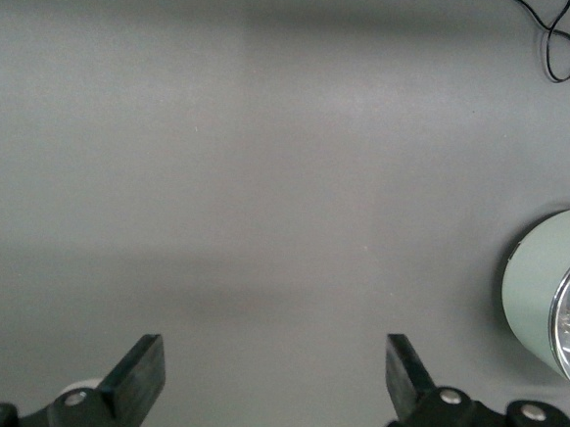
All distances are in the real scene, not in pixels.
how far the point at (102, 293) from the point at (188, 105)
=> 32.7 cm.
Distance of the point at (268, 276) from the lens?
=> 59.4 cm.
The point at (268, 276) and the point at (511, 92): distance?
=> 45.1 cm.
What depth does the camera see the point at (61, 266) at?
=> 60.2 cm.
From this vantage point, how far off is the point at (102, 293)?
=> 60.7 cm.
